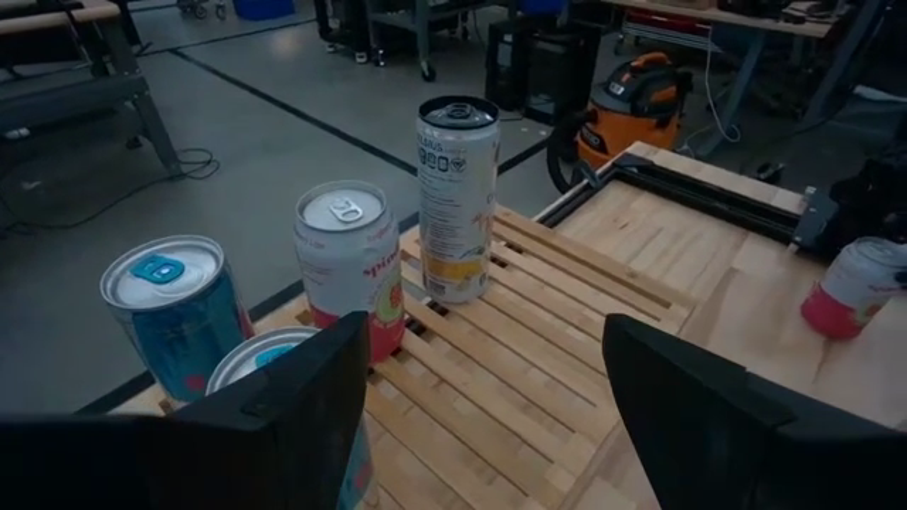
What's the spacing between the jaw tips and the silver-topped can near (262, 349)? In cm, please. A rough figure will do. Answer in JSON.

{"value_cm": 11}

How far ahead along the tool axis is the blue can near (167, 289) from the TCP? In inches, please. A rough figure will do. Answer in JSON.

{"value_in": 3}

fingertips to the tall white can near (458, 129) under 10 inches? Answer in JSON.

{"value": true}

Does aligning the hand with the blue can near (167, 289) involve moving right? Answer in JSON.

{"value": false}

